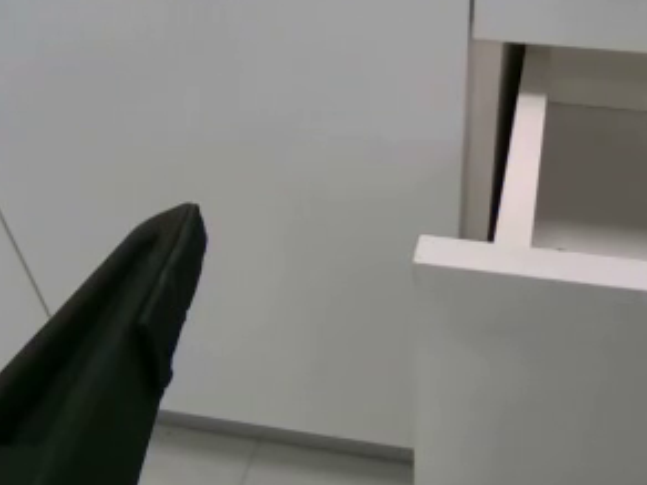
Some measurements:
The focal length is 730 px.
Which is nearer to us in this shot, point <27, 284> or point <543, 224>? Answer in a sentence.
Comparing how far point <27, 284> and point <543, 224> are from the camera, the nearer is point <543, 224>.
Ranking point <439, 320> and point <581, 218> by distance from the camera, which comes out farther? Answer in a sentence.
Depth comparison of point <439, 320> and point <581, 218>: the farther is point <581, 218>.
Is point <555, 322> nearer the camera than point <331, 280> is? (Y/N)
Y
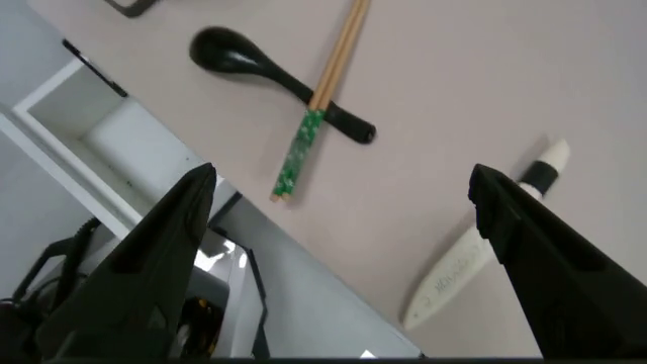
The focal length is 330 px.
Which is nearer to us in this shot, point <82, 97> or point <553, 110>? Answer in a sentence.
Comparing how far point <82, 97> and point <553, 110> are from the camera, the nearer is point <553, 110>.
Ranking point <193, 103> and point <52, 279> by distance from the camera, which comes out farther? Answer in a sentence.
Depth comparison of point <193, 103> and point <52, 279>: the farther is point <52, 279>.
